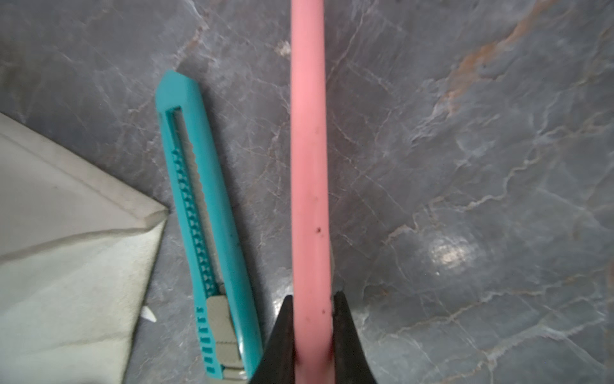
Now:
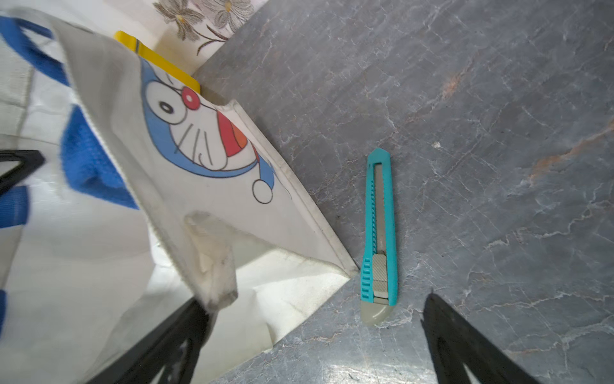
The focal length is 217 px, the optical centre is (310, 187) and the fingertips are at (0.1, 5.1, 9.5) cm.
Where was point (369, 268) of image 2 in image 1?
[206, 322]
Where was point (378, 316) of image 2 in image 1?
out of view
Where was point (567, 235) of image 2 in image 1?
[502, 199]
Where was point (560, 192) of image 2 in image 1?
[494, 121]
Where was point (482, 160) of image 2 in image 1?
[368, 72]
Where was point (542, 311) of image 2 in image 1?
[465, 324]
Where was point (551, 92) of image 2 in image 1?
out of view
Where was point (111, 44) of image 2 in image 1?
out of view
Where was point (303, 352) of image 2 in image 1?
out of view
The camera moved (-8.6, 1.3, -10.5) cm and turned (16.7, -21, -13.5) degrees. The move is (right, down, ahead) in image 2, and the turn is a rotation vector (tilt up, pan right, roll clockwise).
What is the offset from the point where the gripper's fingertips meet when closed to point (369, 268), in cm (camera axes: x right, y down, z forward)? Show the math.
Same point in image 1: (206, 322)
Lens distortion: small
Corrected for the turn = (206, 322) rotated by (-16.7, 21, 13.5) degrees = (242, 378)
Shift in x = 242 - 369 = -127 px
Pixels from centre = 242 - 310 = -68 px
Depth = (focal length · move right - pixels from centre · move ahead) / shift = (217 · (-8.6) - (-68) · (-10.5)) / (-127) = (-1866.2 - 714) / (-127) = -2580.2 / (-127) = 20.3 cm
Right of the camera ≈ 5.6 cm
Down from the camera ≈ 7.1 cm
Offset = (right, down, depth) - fingertips = (5.6, 7.1, 20.3) - (0.1, 5.1, 9.5) = (5.5, 2.0, 10.8) cm
Would closing now pinch that exact spot? no
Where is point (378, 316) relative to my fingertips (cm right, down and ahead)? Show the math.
Same point in image 1: out of view, so can't triangulate
Depth ≈ 19.4 cm
Right of the camera ≈ 6.1 cm
Down from the camera ≈ 10.8 cm
Offset = (right, down, depth) - fingertips = (6.1, 10.8, 19.4) - (0.1, 5.1, 9.5) = (6.0, 5.7, 9.9) cm
Would closing now pinch that exact spot? no
